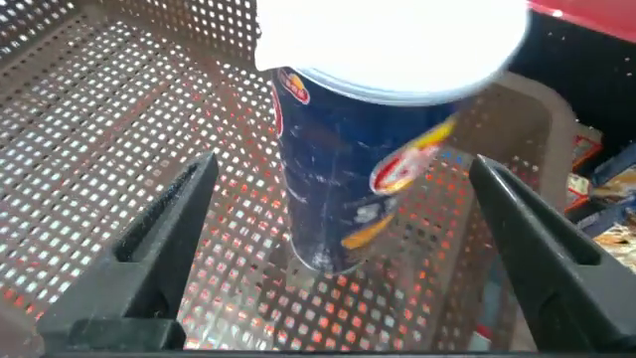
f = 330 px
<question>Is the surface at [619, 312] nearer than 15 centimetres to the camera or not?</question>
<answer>Yes</answer>
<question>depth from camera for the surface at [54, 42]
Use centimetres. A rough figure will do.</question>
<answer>About 34 centimetres</answer>
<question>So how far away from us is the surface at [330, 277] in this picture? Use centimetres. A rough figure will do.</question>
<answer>About 25 centimetres</answer>
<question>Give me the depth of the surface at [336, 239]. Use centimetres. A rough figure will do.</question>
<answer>About 17 centimetres</answer>
